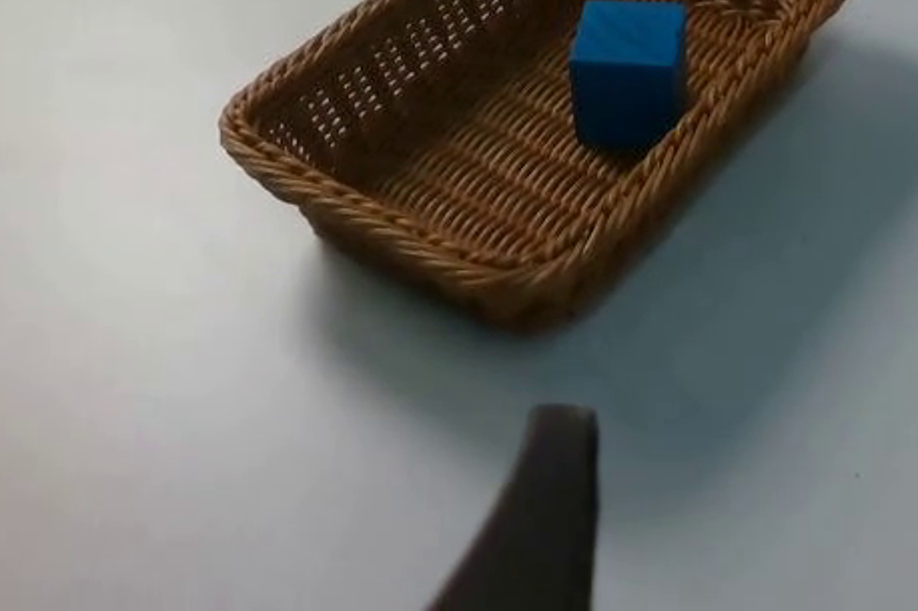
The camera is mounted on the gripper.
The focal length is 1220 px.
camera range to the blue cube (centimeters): 56.6
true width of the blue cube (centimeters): 5.5
